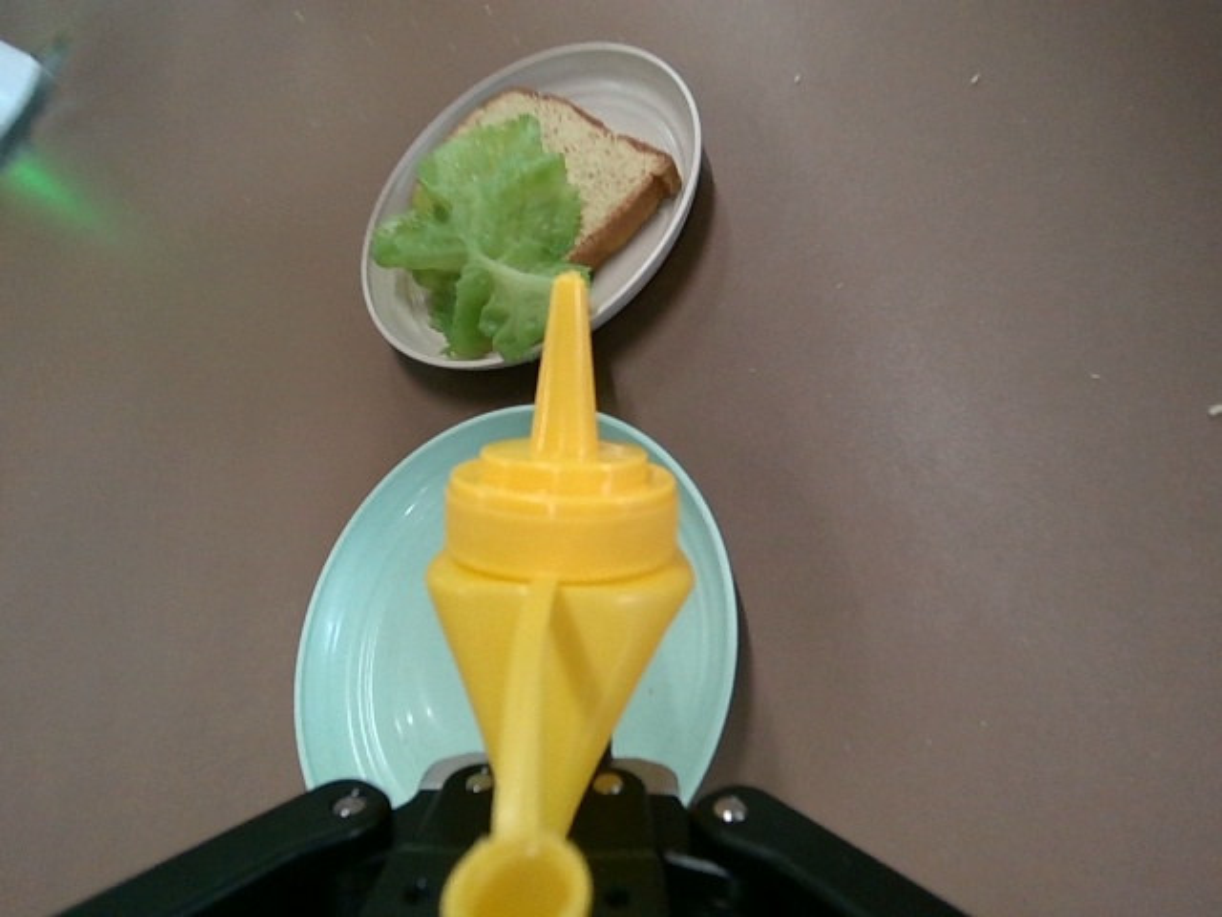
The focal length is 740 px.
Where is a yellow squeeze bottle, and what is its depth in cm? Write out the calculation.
Position in the image: (562, 574)
Edge pixels: (426, 575), (664, 631)
Size in the image = √((664 - 426)² + (631 - 575)²) = 244 px
True size ≈ 3.9 cm
Distance = focal length × true size / size in the image = 740 × 3.9 / 244 = 11.8 cm
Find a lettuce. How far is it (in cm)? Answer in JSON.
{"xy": [485, 237], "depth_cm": 34.9}
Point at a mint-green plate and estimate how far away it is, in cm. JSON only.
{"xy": [384, 711], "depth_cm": 31.7}
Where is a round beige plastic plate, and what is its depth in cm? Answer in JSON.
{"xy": [621, 85], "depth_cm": 39.1}
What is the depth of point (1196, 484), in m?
0.23
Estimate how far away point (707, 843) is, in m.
0.10
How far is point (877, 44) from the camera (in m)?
0.35
